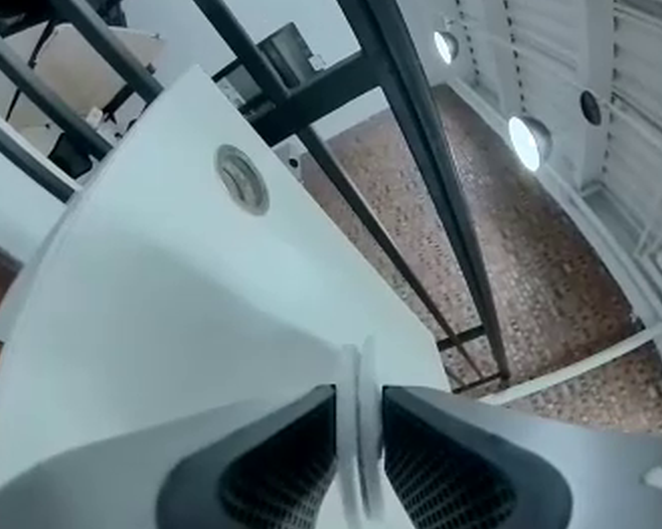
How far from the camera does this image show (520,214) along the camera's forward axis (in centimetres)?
332.6

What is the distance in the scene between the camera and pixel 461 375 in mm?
2804

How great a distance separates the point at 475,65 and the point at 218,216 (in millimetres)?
6807

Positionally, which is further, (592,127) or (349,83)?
(592,127)

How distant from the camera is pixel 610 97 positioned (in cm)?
193.2

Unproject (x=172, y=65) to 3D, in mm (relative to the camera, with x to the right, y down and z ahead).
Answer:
(-2914, -3470, 4528)

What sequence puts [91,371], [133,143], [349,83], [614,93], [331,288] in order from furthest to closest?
[614,93] → [349,83] → [331,288] → [133,143] → [91,371]

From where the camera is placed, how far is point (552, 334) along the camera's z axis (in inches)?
99.30

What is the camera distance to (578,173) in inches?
110.29

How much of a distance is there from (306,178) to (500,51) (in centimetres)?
418.3

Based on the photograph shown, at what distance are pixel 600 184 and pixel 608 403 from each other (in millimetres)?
2565

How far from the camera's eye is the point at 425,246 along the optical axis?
3833 mm

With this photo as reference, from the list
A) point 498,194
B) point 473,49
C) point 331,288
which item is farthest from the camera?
point 473,49

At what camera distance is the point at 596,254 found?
2587 millimetres

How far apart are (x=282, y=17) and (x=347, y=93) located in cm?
552.2

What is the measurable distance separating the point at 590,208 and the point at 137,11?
7.244 meters

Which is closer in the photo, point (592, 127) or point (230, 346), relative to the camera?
point (230, 346)

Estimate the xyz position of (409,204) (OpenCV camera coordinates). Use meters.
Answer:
(1.157, -0.895, 4.346)

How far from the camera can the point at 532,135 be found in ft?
6.619

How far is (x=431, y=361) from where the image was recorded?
614 mm

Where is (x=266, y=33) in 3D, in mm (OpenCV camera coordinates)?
(-1217, -4016, 4485)

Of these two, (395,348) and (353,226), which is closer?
(395,348)

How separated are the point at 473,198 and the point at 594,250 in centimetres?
169.0
